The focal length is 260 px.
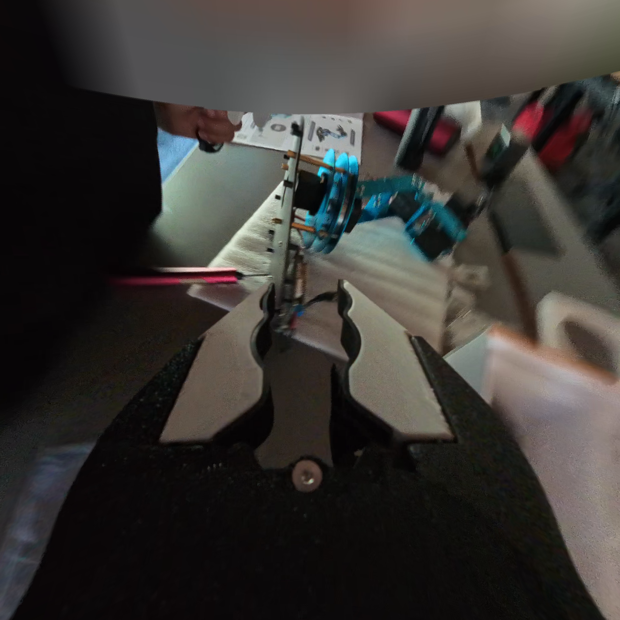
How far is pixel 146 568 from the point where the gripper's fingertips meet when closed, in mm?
127

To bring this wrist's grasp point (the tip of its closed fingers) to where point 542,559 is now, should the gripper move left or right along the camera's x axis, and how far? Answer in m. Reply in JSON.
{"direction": "right", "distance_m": 0.040}

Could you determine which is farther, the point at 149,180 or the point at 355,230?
the point at 355,230

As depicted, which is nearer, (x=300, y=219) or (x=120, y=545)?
(x=120, y=545)

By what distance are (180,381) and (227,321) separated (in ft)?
0.102

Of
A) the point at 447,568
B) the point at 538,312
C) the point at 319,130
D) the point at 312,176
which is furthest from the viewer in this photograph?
the point at 319,130

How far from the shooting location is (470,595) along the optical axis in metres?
0.038

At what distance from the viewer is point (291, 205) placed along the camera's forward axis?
23.8 cm

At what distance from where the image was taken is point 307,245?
0.342 m

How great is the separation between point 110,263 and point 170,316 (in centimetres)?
10.3

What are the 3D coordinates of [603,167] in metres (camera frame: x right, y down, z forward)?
(2.575, -1.250, 2.286)

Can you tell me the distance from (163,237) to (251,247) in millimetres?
126

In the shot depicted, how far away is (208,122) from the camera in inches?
12.39

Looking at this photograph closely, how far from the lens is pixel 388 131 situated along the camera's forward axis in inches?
25.02

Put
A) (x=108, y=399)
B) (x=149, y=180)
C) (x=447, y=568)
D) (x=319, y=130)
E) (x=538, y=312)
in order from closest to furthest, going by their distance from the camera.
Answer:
(x=447, y=568), (x=108, y=399), (x=149, y=180), (x=538, y=312), (x=319, y=130)

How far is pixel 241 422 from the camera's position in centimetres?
6.6

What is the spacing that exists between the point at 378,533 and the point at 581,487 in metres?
0.269

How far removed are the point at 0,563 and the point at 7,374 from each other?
15.4cm

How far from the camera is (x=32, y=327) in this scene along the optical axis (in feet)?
0.835

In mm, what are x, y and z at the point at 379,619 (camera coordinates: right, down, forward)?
(10, 43, 36)

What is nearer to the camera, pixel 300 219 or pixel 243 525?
pixel 243 525

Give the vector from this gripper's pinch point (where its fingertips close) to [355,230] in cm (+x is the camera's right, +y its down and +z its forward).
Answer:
(7.4, -11.3, 26.6)

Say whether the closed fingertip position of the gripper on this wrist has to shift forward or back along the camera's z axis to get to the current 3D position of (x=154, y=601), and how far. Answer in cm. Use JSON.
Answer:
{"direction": "back", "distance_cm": 11.5}

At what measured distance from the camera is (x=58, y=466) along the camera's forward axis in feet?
0.709

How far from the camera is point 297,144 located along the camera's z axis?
0.276 meters

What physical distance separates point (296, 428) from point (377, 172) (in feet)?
1.657

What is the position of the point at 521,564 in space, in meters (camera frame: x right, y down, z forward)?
(0.033, 0.040, 0.041)
